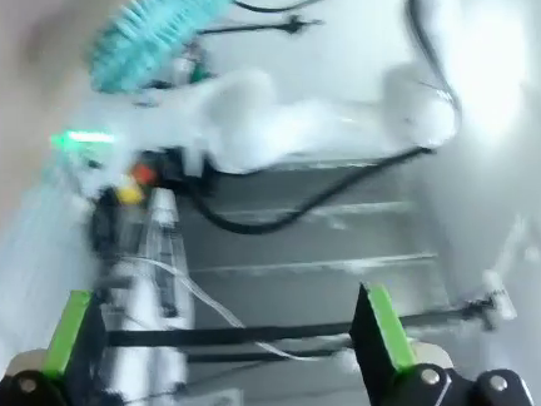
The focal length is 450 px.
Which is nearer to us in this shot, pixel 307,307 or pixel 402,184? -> Pixel 307,307
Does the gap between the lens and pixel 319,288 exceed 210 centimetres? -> Yes
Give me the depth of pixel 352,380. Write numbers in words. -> Two hundred fifty-two centimetres
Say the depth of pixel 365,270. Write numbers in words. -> Three hundred twenty-eight centimetres
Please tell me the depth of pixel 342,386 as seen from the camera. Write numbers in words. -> Two hundred forty-nine centimetres
